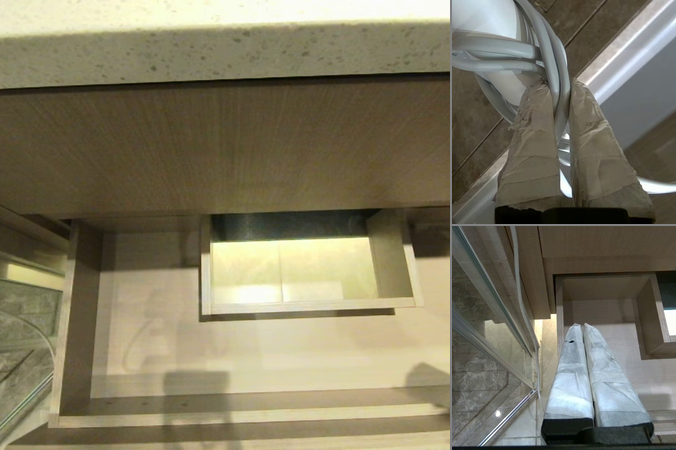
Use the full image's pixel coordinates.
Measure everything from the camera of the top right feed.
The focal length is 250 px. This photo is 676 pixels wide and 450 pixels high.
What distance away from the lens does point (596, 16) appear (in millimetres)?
415

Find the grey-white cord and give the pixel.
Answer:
(559,91)

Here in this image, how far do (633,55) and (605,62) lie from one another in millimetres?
55

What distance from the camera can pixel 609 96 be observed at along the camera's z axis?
508 millimetres

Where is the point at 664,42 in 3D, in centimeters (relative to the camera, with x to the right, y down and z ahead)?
(17.2, -12.1, 44.8)

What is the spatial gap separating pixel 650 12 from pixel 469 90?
1.417 feet

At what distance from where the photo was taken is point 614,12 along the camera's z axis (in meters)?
0.40

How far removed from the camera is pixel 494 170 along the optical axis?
1.746 feet

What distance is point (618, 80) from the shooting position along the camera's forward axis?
1.567 ft

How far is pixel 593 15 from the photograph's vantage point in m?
0.42

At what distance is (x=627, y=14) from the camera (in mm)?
388

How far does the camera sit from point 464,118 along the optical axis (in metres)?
0.60

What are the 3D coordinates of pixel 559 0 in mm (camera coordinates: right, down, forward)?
(-9, -206, 453)

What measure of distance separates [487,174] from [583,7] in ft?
1.29

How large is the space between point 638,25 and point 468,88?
414 millimetres
